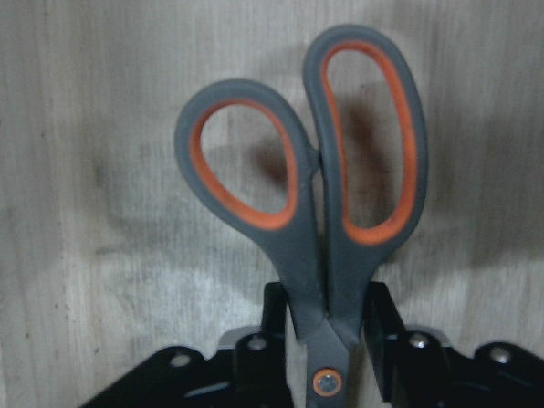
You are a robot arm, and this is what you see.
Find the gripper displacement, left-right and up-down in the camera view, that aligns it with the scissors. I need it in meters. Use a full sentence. The planar move that aligns the end effector with the scissors is 0.002 meters left and 0.009 meters up.
